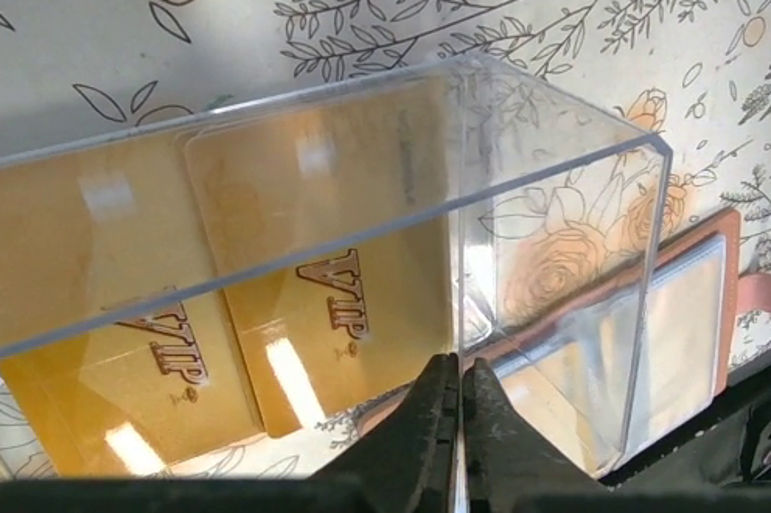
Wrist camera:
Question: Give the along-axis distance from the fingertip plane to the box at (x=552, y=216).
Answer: 66 mm

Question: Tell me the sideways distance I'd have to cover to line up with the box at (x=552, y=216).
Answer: Right by 28 mm

